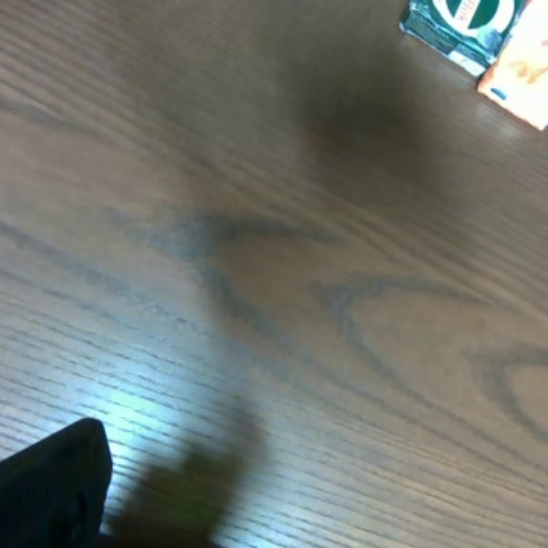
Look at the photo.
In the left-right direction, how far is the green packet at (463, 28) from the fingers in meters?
0.072 metres right.
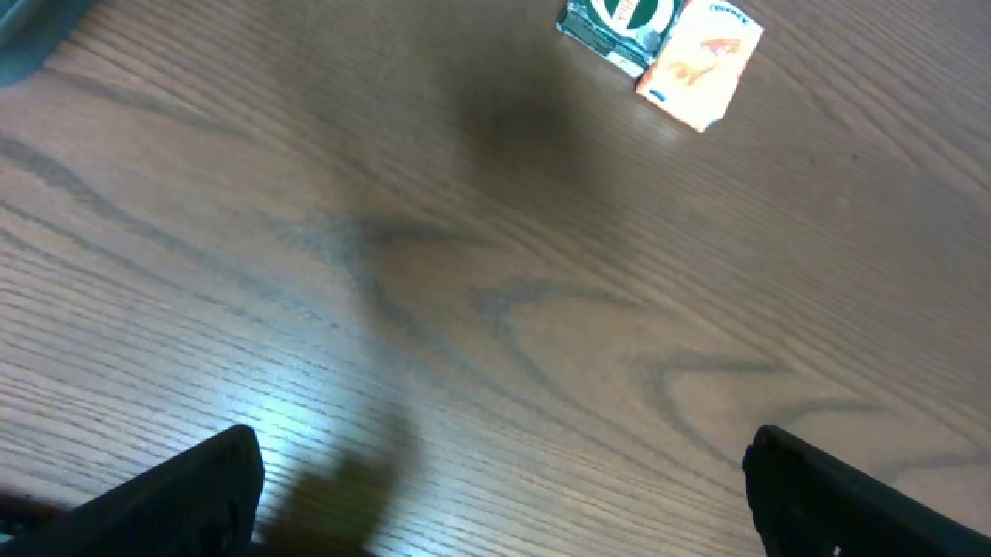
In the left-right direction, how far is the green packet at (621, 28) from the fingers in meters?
0.072 metres right.
